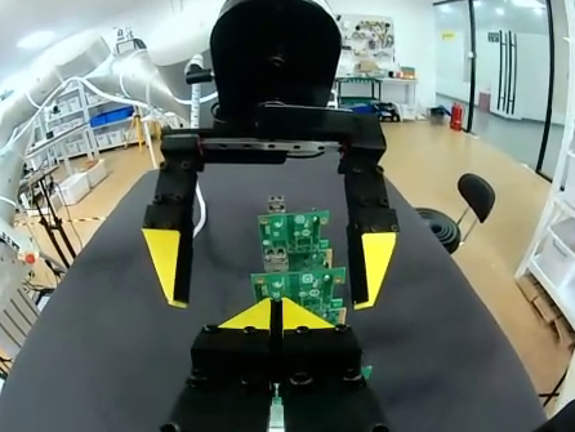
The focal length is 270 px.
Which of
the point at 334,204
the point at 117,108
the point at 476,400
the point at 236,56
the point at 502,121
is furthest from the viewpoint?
the point at 117,108

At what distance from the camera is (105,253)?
1.434ft

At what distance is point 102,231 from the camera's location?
50.1 centimetres

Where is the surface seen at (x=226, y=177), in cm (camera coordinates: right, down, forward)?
(-15.8, -9.9, 68.4)

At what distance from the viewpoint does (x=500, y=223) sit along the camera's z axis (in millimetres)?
1554

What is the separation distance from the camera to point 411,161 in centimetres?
252.5

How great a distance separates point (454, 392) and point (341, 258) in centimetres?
25.6

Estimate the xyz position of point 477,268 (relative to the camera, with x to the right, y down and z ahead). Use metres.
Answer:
(1.082, 0.316, 1.259)

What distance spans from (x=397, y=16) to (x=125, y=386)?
4933 millimetres

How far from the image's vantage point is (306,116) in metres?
0.153

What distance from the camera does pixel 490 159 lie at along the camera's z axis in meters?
2.522

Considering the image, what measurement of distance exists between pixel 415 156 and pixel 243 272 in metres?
2.749

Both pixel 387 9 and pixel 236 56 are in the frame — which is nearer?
pixel 236 56

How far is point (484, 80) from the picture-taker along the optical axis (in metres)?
2.934

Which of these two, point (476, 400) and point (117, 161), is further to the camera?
point (117, 161)

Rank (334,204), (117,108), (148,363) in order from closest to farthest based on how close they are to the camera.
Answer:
1. (148,363)
2. (334,204)
3. (117,108)

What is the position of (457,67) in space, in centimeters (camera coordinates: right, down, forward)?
(277.3, -237.5, 330.6)

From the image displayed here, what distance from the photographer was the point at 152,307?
33.3 centimetres

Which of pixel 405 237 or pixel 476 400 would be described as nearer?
pixel 476 400

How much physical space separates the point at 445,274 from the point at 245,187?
460 millimetres

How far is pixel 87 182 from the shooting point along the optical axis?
8.557 feet

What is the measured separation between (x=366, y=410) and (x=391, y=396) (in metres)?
0.224
